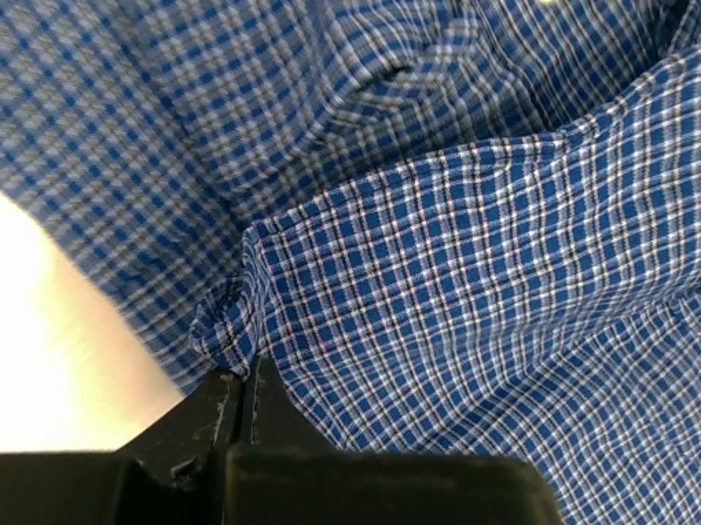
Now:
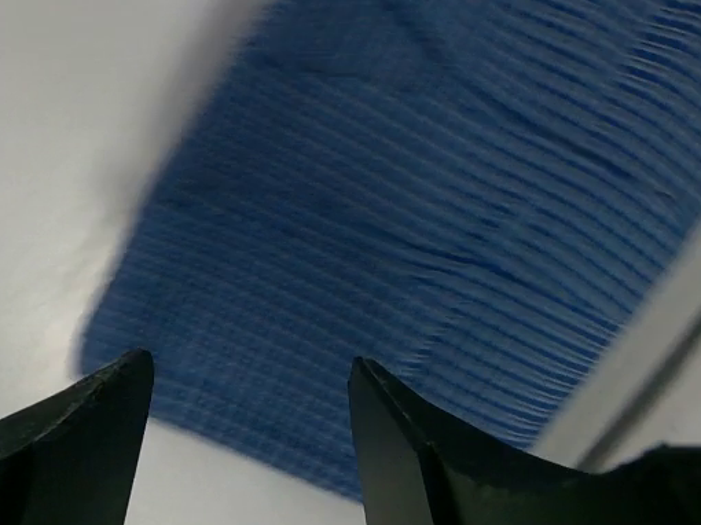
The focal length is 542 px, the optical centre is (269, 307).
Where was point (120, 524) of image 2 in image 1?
on the gripper
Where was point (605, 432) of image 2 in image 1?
out of view
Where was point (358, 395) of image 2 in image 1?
on the gripper
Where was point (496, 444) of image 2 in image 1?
on the gripper
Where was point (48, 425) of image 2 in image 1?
on the gripper
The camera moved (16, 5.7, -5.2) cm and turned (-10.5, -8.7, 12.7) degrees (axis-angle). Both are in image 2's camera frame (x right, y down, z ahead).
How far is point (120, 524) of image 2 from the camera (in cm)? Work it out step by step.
In image 1: it moves with the camera, so can't triangulate
Estimated depth ≈ 12.1 cm
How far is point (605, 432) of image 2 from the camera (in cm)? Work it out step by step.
In image 1: out of view, so can't triangulate
Estimated depth ≈ 33.1 cm
